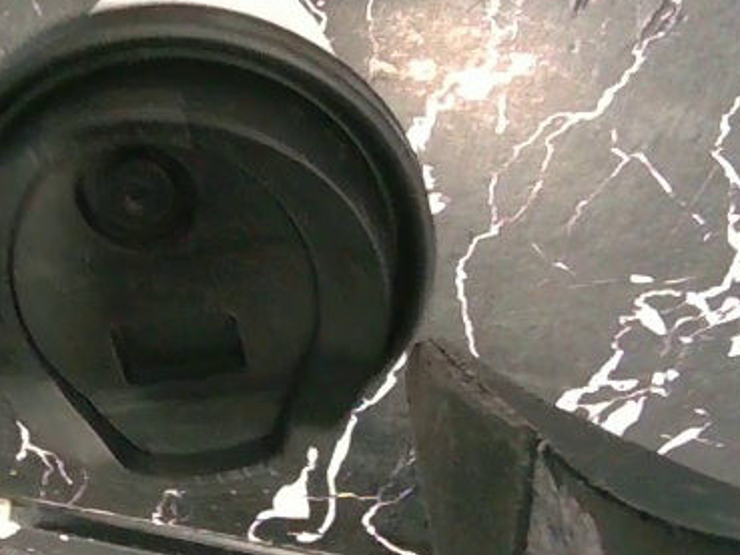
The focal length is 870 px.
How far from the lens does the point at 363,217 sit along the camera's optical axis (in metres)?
0.13

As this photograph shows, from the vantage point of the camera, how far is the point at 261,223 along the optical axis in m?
0.13

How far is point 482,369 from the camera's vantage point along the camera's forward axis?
0.428 feet

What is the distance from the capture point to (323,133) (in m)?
0.13

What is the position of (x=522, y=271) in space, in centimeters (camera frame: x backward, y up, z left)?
(-28.5, 0.2, -4.6)

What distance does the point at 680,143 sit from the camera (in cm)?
26.4

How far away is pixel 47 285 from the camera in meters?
0.13

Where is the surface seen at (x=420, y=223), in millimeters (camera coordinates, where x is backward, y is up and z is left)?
(-148, 9, -8)

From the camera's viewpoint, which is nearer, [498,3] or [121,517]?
[498,3]

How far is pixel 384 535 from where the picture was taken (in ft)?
1.14

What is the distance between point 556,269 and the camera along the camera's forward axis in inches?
11.22

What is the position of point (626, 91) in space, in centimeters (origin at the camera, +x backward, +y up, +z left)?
(-25.5, 5.2, -7.0)

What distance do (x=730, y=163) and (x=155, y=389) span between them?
19.4 centimetres

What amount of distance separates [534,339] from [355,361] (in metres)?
0.16

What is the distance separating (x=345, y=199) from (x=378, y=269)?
1.3 centimetres

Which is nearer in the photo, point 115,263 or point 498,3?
point 115,263

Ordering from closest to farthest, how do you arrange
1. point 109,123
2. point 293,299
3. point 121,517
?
point 109,123, point 293,299, point 121,517

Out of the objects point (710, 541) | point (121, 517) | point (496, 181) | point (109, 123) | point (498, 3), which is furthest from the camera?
point (121, 517)

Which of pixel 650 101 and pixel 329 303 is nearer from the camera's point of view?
pixel 329 303

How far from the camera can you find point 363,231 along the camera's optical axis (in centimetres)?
13.3

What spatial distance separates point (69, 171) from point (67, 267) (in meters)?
0.02

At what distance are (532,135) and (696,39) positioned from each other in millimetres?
48

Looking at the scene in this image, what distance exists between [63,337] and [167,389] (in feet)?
0.06
